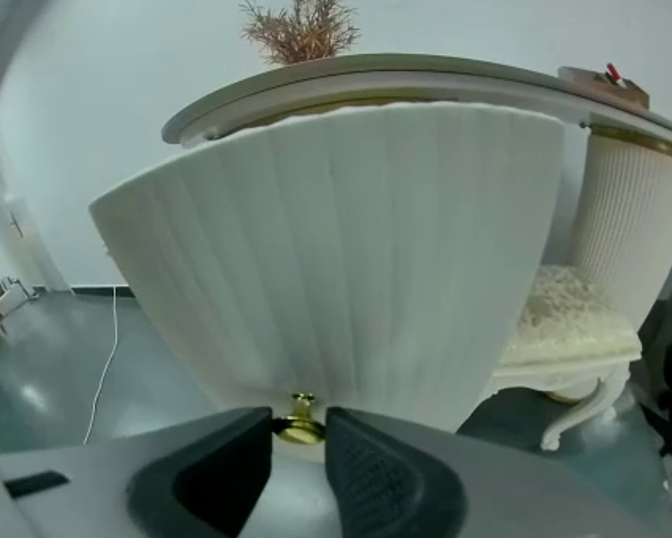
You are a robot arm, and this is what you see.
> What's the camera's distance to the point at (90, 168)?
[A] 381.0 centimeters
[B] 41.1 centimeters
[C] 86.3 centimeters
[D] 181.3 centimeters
C
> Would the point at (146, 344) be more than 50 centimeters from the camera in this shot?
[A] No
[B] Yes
B
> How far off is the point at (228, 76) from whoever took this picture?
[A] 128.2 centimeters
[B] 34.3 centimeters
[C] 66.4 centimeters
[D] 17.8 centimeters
C
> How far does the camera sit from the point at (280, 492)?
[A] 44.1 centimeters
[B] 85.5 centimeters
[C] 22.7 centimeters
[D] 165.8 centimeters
A
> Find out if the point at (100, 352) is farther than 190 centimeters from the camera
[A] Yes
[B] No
B
